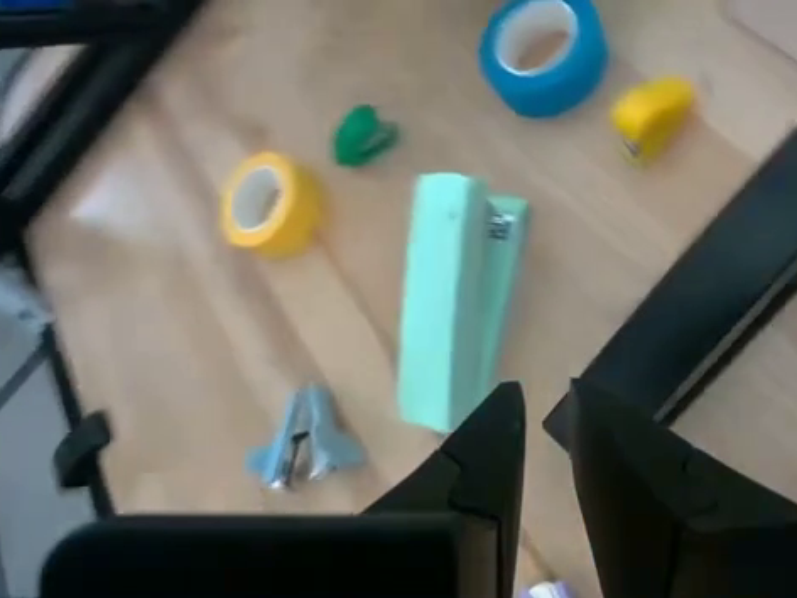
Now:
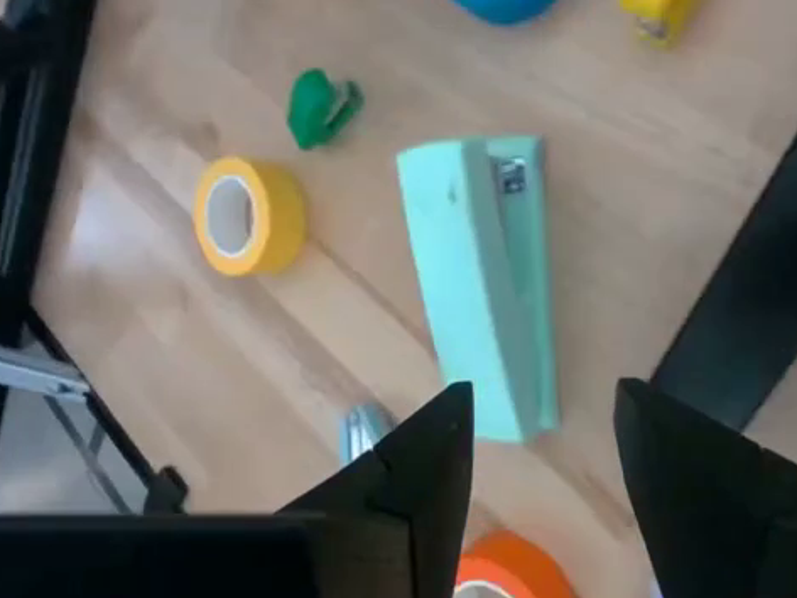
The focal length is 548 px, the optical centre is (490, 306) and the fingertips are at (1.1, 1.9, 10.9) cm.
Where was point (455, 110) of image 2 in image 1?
[470, 167]
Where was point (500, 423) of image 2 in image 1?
[433, 415]
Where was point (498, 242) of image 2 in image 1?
[476, 266]
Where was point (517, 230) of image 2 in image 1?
[492, 265]
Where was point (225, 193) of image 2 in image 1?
[258, 179]
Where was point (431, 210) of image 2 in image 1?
[433, 219]
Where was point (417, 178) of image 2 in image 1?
[430, 193]
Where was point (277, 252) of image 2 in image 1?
[286, 238]
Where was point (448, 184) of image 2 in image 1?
[451, 205]
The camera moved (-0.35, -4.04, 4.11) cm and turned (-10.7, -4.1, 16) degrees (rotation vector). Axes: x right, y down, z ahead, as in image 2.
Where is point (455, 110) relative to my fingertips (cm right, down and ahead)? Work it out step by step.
In image 1: (470, 167)
Lens distortion: small
Without the rotation = (470, 167) rotated by (10.7, 4.1, -16) degrees = (454, 60)
Parallax in y = 60 − 110 = -50 px
Pixels from centre = 60 − 306 = -246 px
Depth = (focal length × move down − pixels from centre × move ahead) / parallax = (548 × (-4.04) − (-246) × 4.11) / (-50) = (-2213.92 − (-1011.06)) / (-50) = -1202.86 / (-50) = 24.1 cm
Right of the camera = (x − centre x) × depth / focal length = (455 − 490) × 24.1 / 548 = -1.5 cm
Down from the camera = (y − centre y) × depth / focal length = (110 − 306) × 24.1 / 548 = -8.6 cm
Offset = (right, down, depth) − fingertips = (-1.5, -8.6, 24.1) − (1.1, 1.9, 10.9) = (-2.6, -10.5, 13.2) cm
Is that point where the fingertips would close? no
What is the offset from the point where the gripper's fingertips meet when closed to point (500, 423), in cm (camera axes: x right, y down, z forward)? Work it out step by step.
In image 1: (433, 415)
Lens distortion: small
Without the rotation = (433, 415) rotated by (10.7, 4.1, -16) degrees = (490, 318)
Parallax in y = 318 − 423 = -105 px
Pixels from centre = 318 − 306 = 12 px
Depth = (focal length × move down − pixels from centre × move ahead) / parallax = (548 × (-4.04) − 12 × 4.11) / (-105) = (-2213.92 − 49.32) / (-105) = -2263.24 / (-105) = 21.6 cm
Right of the camera = (x − centre x) × depth / focal length = (500 − 490) × 21.6 / 548 = 0.4 cm
Down from the camera = (y − centre y) × depth / focal length = (423 − 306) × 21.6 / 548 = 4.6 cm
Offset = (right, down, depth) − fingertips = (0.4, 4.6, 21.6) − (1.1, 1.9, 10.9) = (-0.7, 2.7, 10.7) cm
Is that point where the fingertips would close? no
